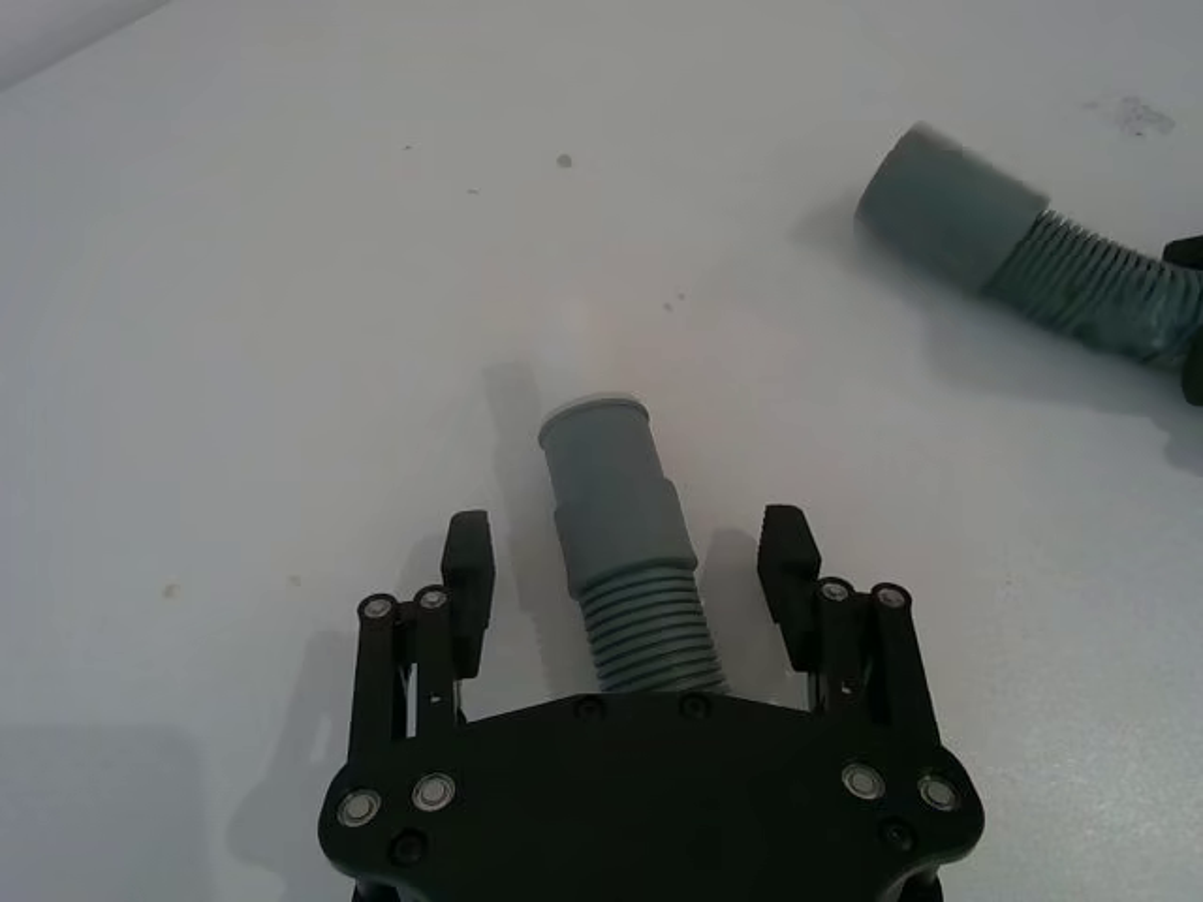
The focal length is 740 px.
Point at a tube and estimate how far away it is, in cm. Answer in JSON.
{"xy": [640, 621], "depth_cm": 12.7}
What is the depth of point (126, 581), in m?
0.127
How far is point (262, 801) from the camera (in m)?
0.115
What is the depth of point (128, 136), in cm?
17.9
